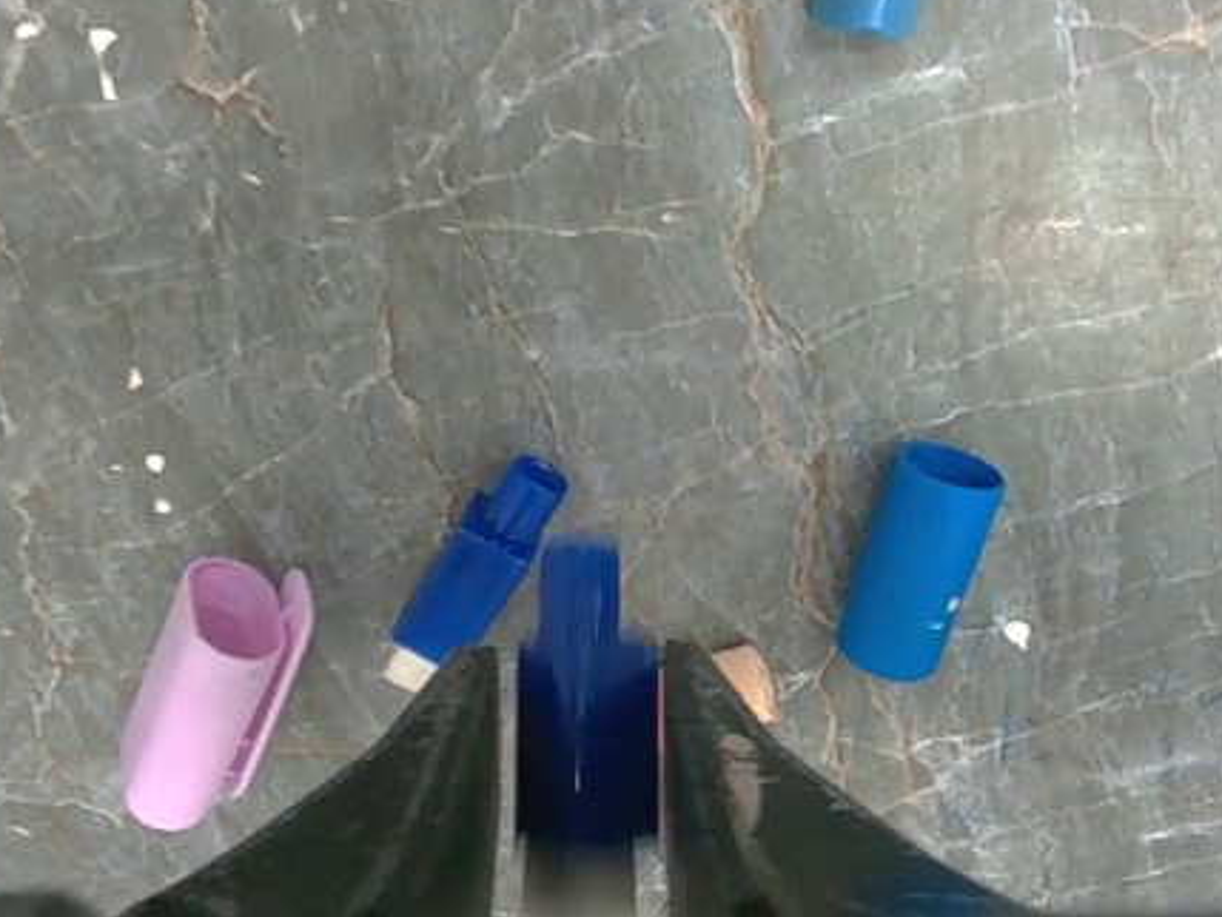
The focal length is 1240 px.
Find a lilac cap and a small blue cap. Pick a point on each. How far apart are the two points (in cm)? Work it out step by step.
Lilac cap: at (217, 679), depth ≈ 17.7 cm
Small blue cap: at (471, 582), depth ≈ 17.5 cm
Difference in the image plane ≈ 3.9 cm
Depth difference = 17.7 − 17.5 = 0.2 cm
Total distance = √(difference in the image plane² + depth difference²) = √(3.9² + 0.2²) = 3.9 cm
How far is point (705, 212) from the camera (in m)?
0.161
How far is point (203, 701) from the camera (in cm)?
17.9
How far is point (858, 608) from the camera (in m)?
0.173
